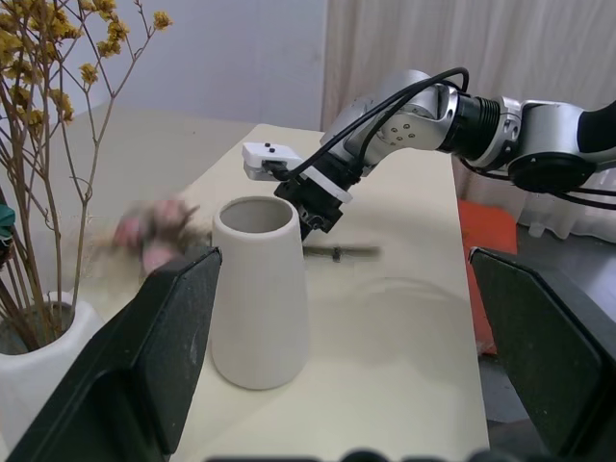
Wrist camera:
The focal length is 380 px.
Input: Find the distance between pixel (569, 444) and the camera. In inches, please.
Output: 2.6 in.
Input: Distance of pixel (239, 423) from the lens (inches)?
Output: 10.8 in.
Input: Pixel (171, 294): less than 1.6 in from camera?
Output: Nope.
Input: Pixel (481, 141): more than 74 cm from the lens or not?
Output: Nope.
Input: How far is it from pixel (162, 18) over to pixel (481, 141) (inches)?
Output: 11.5 in.
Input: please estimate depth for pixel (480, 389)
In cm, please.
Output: 30.7 cm.
